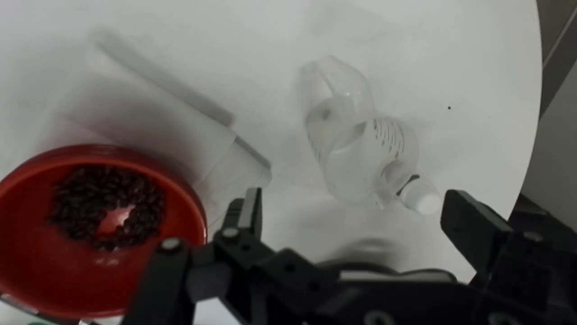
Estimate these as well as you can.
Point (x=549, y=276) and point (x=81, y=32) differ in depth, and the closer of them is point (x=549, y=276).
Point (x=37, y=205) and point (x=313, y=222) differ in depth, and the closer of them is point (x=37, y=205).
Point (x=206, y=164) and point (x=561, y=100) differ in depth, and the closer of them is point (x=206, y=164).
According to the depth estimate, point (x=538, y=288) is 86 mm from the camera.
